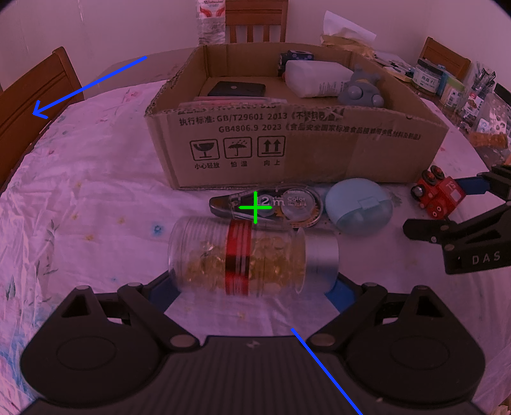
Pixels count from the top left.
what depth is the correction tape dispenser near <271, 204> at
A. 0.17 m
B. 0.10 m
A
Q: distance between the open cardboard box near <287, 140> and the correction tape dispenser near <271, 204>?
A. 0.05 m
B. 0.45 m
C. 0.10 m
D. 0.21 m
A
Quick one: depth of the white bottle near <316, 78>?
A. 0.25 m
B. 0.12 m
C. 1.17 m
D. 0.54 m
A
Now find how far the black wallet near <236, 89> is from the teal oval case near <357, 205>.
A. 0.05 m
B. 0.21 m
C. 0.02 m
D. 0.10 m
B
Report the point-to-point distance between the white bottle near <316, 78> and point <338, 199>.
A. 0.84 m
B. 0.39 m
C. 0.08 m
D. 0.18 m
D
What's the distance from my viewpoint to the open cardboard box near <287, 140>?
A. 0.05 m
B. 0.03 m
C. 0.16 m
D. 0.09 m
C
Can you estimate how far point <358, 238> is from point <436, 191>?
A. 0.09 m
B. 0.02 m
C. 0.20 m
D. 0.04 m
A
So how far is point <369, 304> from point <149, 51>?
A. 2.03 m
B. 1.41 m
B
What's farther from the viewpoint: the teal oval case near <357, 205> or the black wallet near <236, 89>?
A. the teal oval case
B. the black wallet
B
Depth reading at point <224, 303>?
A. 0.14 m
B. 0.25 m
A
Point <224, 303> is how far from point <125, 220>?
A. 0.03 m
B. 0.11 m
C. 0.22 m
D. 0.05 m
B
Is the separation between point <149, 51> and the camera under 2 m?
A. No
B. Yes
B
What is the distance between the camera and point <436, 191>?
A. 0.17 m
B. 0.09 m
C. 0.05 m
A
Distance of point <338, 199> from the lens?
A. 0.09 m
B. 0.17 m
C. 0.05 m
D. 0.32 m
B
